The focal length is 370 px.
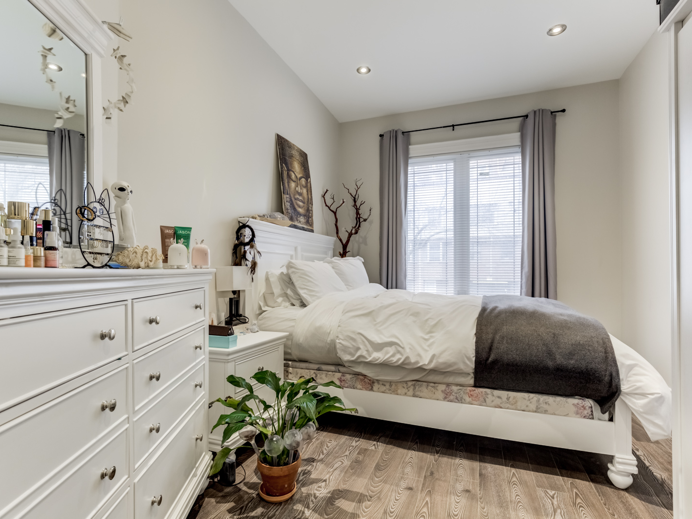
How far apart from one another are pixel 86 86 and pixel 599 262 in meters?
4.23

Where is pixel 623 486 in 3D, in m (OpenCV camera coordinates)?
(1.22, 1.00, 1.64)

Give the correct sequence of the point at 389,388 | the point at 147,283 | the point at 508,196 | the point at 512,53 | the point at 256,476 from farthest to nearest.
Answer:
the point at 508,196
the point at 512,53
the point at 389,388
the point at 256,476
the point at 147,283

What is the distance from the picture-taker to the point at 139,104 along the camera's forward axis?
172cm

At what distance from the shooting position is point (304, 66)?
335 cm

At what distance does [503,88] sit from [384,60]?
1.39 metres

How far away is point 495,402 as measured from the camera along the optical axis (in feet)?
6.11

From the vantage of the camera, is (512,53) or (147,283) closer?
(147,283)

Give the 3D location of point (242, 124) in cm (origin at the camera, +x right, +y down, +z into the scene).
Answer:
(-73, -96, 260)

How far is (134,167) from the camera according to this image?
5.50 feet

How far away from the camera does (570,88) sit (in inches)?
148

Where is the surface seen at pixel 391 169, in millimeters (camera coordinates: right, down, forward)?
(543, -1065, 4381)

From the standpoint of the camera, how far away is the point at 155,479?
1120 mm

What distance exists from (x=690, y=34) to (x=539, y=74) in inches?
125

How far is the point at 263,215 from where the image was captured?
2.72 metres

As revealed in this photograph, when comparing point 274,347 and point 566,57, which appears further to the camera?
point 566,57

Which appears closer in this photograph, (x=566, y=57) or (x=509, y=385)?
(x=509, y=385)

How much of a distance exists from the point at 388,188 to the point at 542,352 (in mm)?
2924

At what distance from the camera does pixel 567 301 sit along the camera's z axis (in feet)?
12.3

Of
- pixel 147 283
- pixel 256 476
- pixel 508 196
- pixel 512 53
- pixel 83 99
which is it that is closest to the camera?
pixel 147 283

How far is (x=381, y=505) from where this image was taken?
1513 millimetres

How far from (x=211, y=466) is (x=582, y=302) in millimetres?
3663

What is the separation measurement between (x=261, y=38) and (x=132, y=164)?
1.80 metres
